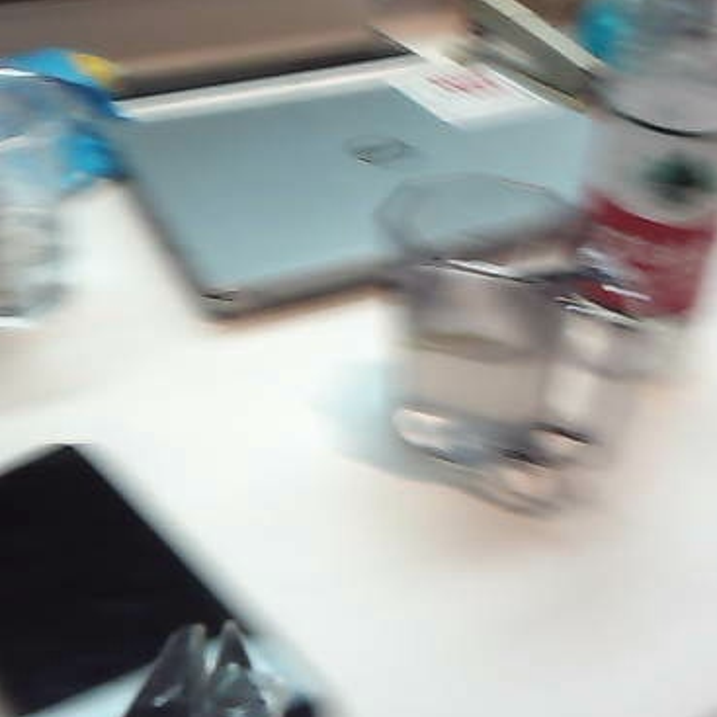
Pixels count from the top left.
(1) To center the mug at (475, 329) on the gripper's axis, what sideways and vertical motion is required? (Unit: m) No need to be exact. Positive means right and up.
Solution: [0.07, -0.09]
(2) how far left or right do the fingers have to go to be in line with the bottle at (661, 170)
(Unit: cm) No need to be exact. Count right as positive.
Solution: 16
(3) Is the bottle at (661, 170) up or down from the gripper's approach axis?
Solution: down
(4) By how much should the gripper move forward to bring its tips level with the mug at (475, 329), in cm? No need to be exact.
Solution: 22
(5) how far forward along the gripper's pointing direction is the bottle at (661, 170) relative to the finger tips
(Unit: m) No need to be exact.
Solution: 0.28
